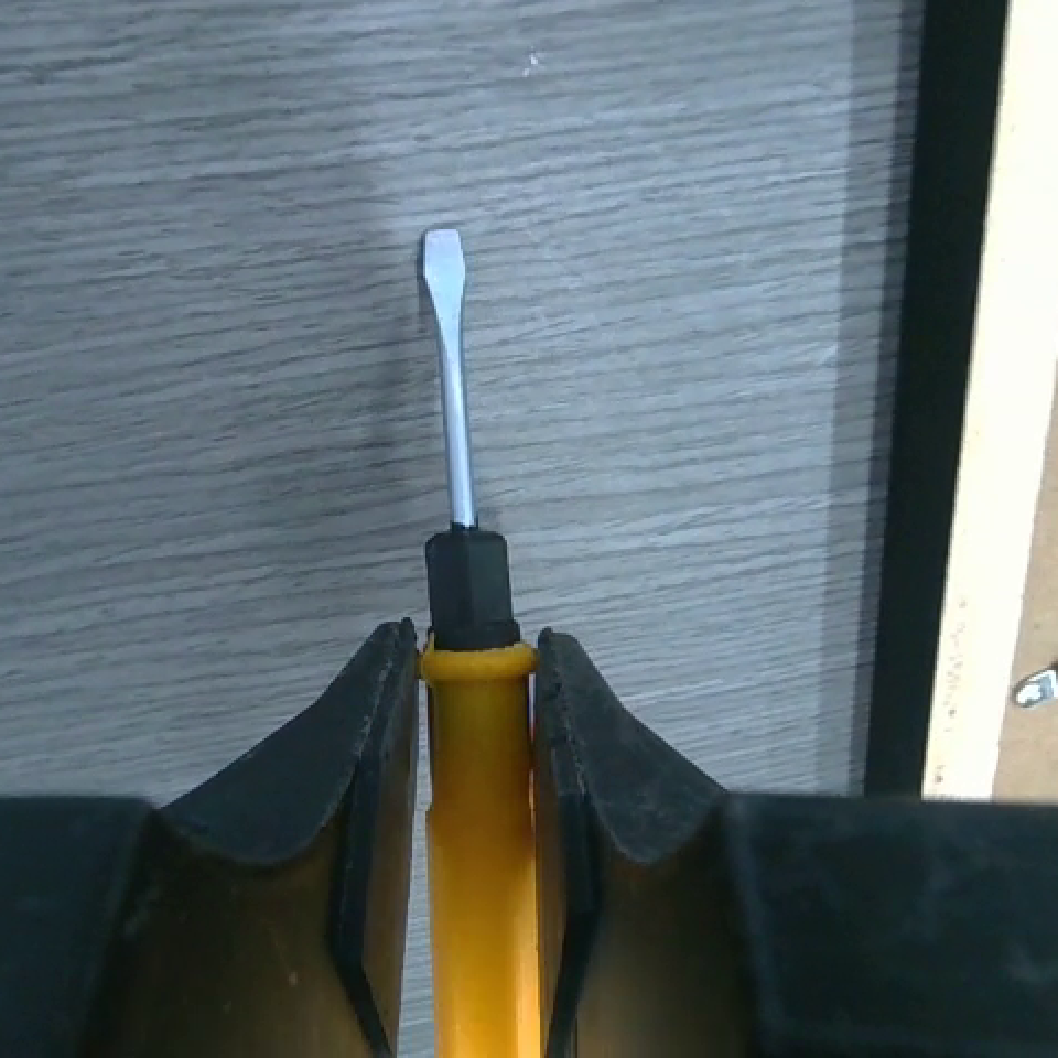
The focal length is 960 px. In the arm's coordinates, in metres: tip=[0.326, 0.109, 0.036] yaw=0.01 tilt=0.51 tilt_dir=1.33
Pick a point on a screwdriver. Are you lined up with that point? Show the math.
Screwdriver: at (477, 660)
Spot straight below the gripper: (470, 649)
Offset right in the picture ≈ -0.002 m
Offset up in the picture ≈ 0.008 m
Picture right, in the arm's axes = (cos(yaw), sin(yaw)) = (cos(0.01), sin(0.01)) = (1.000, 0.010)
Picture up, in the arm's axes = (-sin(yaw), cos(yaw)) = (-0.010, 1.000)
Move = offset right × picture right + offset up × picture up = -0.002 × (1.000, 0.010) + 0.008 × (-0.010, 1.000) = (-0.002, 0.008) m
New position = tip + move = (0.326, 0.109) + (-0.002, 0.008) = (0.324, 0.117) m
Length of the move = √((-0.002)² + 0.008²) = 0.008 m
Lined up (within 0.02 m)? 0.008 < 0.02, so yes
